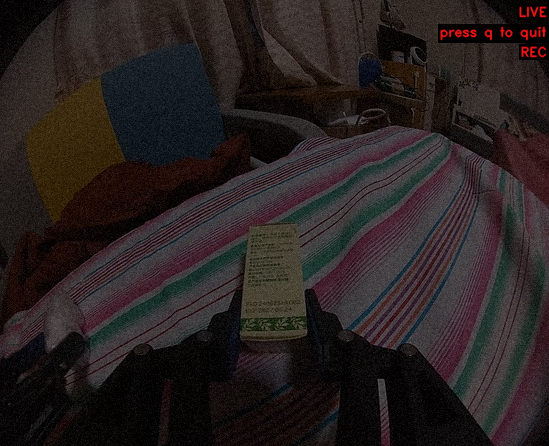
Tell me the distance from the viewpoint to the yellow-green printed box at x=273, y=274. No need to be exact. From the viewpoint of this photo, the yellow-green printed box at x=273, y=274 is 4 inches away.
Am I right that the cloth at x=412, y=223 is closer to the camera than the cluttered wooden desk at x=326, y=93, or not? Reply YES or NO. YES
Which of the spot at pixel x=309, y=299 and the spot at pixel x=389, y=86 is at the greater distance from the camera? Out of the spot at pixel x=309, y=299 and the spot at pixel x=389, y=86, the one further from the camera is the spot at pixel x=389, y=86.
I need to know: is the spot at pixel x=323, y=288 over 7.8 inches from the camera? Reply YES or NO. NO
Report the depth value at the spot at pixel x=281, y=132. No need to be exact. Measured from the camera, the spot at pixel x=281, y=132 is 18 inches away.
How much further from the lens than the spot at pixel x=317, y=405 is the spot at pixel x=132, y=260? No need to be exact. With the spot at pixel x=317, y=405 set to zero depth, the spot at pixel x=132, y=260 sits at 4 inches.
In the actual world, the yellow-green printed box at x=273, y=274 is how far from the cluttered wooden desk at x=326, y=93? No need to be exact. The yellow-green printed box at x=273, y=274 and the cluttered wooden desk at x=326, y=93 sit about 30 inches from each other.
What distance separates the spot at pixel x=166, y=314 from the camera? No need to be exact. The depth of the spot at pixel x=166, y=314 is 5 inches.
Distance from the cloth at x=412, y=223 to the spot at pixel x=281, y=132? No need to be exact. The distance separating the spot at pixel x=281, y=132 and the cloth at x=412, y=223 is roughly 15 inches.
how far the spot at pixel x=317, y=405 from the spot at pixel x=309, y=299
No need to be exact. The vector from the spot at pixel x=317, y=405 to the spot at pixel x=309, y=299 has a length of 2 inches.
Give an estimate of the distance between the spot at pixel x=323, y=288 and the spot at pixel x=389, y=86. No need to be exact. The distance separating the spot at pixel x=323, y=288 and the spot at pixel x=389, y=86 is roughly 60 inches.
